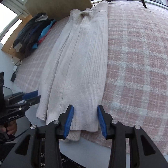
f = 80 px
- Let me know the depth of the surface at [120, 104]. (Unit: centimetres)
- 11.2 centimetres
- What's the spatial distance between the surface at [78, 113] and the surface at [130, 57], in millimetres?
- 140 millimetres
